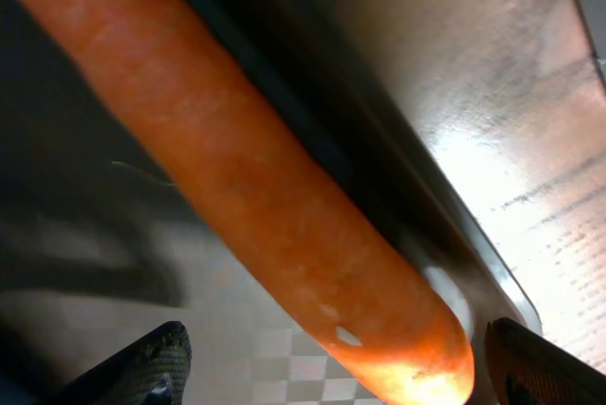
how far left right up down to get on the carrot near x=166, y=77
Reply in plain English.
Answer: You point straight at the carrot near x=166, y=77 after moving 2.8 centimeters to the left and 6.4 centimeters up.
